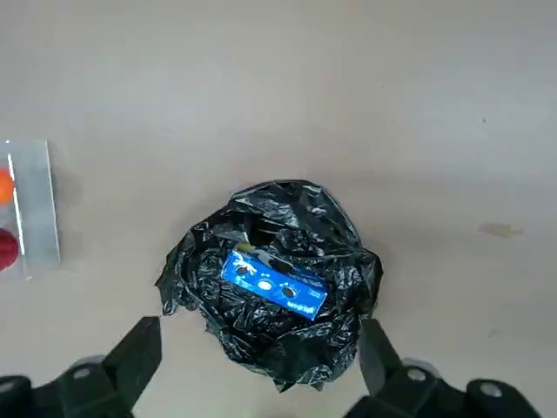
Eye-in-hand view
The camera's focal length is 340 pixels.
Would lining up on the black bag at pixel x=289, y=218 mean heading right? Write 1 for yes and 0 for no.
1
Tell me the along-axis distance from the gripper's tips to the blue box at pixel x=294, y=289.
The approach-axis offset between the TCP and the blue box is 15.7 in.
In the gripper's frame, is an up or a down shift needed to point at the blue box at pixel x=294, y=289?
In the end effector's frame, pointing straight at the blue box at pixel x=294, y=289 requires the gripper to move down.
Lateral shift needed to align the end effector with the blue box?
Compared with the fingertips, the blue box sits off to the side by 1.0 in right.
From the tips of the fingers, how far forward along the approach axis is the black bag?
For the fingertips to be even with the black bag, the arm must advance 13.8 in.
